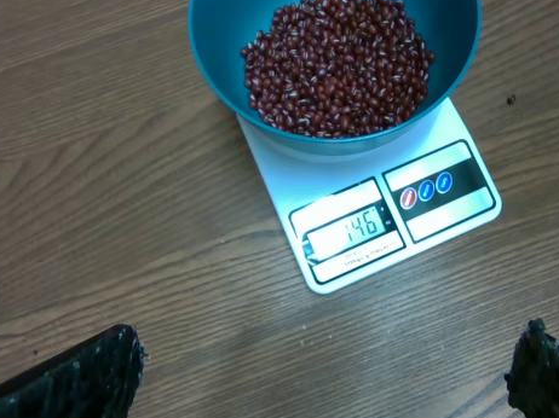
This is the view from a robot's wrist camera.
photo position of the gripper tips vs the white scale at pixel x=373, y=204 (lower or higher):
lower
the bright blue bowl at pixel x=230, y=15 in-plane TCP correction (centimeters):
left: 6.8 and up: 7.5
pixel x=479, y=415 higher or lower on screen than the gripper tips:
lower
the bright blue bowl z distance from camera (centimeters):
25.9
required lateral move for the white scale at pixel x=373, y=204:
right
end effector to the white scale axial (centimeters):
18.4
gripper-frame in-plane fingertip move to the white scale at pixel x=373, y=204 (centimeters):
right: 2.9 and down: 4.8
